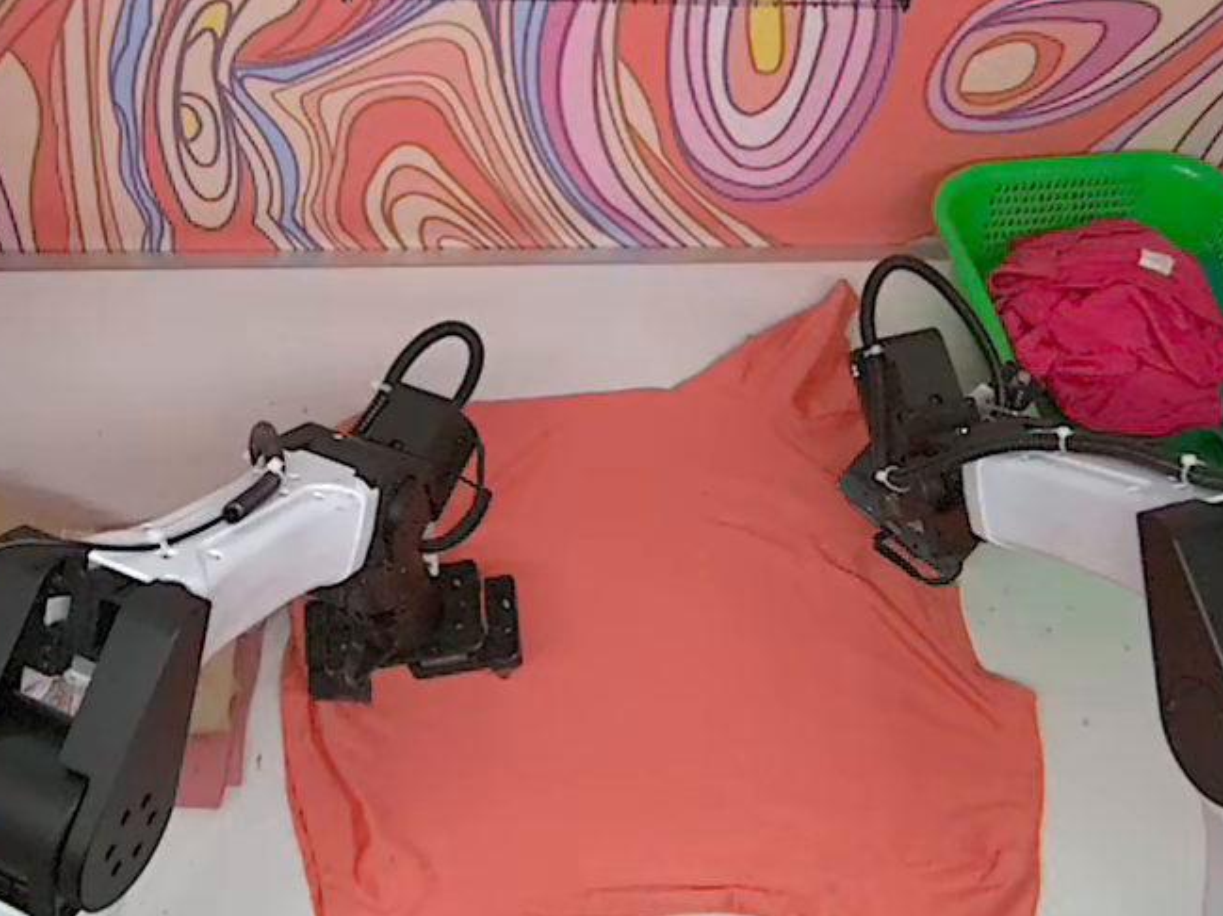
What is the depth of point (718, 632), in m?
0.992
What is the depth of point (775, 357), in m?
1.133
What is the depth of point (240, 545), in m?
0.606
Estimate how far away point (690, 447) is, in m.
1.109
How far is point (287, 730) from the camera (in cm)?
94.4
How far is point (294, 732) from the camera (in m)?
0.933
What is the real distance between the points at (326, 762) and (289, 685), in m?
0.066
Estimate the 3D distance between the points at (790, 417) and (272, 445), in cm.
51.9
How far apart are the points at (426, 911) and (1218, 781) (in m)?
0.481
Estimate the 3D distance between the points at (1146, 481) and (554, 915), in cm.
44.5
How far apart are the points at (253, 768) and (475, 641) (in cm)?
19.0
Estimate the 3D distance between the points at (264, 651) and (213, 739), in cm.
8.2
